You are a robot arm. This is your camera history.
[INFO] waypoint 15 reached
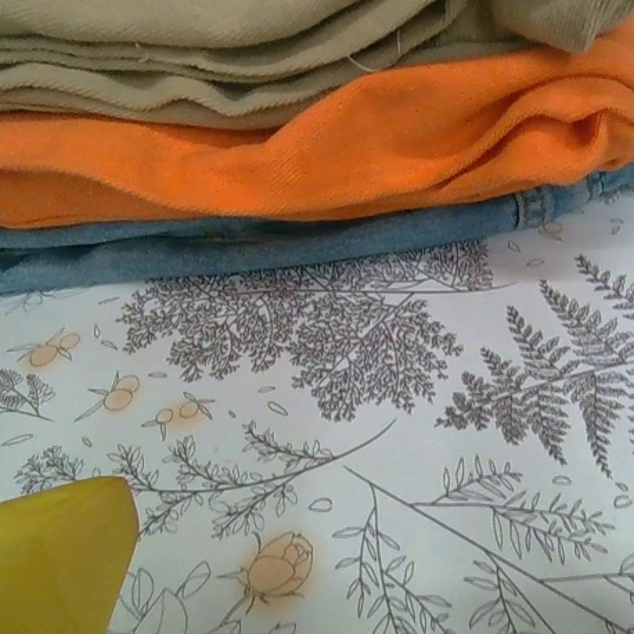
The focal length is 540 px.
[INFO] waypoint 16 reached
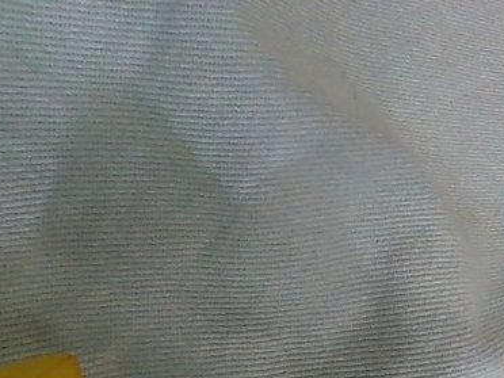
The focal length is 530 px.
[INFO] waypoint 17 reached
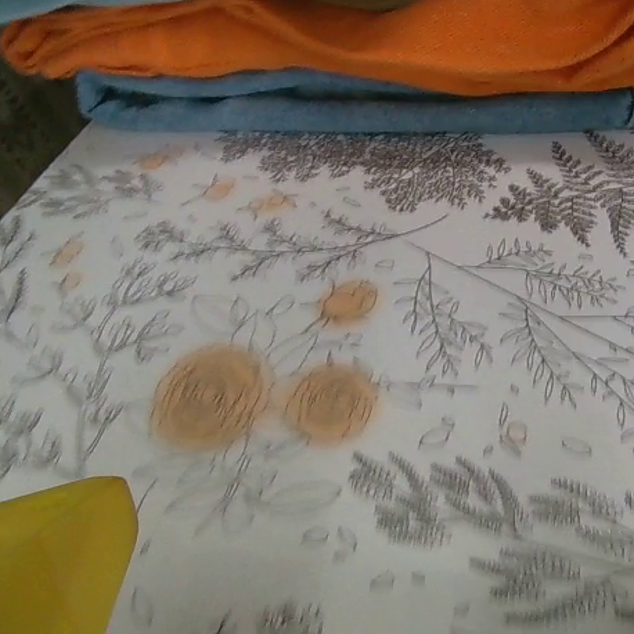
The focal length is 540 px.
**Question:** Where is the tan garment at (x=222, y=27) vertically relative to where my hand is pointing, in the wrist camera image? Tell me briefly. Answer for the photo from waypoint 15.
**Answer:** Estimate: 7.6cm up.

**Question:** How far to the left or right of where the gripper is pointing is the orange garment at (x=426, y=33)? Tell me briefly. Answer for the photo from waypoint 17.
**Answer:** 1.0cm to the right or so.

